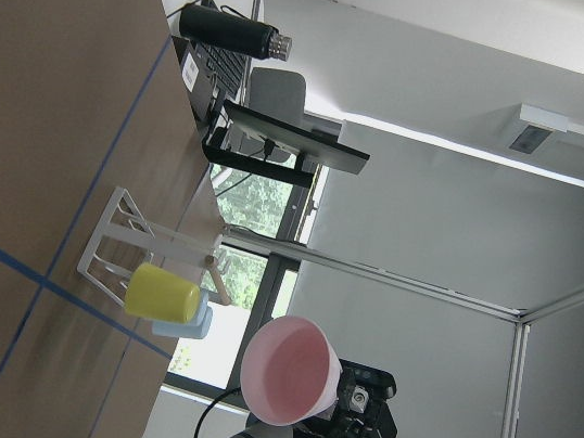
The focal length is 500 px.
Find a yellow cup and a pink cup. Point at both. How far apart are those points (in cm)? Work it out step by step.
Yellow cup: at (159, 295), depth ≈ 68.1 cm
Pink cup: at (292, 368), depth ≈ 55.2 cm
Gap in the image plane ≈ 19.5 cm
Depth gap = 68.1 - 55.2 = 12.9 cm
Straight-line distance = sqrt(gap in the image plane^2 + depth gap^2) = sqrt(19.5^2 + 12.9^2) = 23.4 cm
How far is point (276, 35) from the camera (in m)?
1.039
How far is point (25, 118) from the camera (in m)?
0.491
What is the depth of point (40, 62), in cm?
48.7
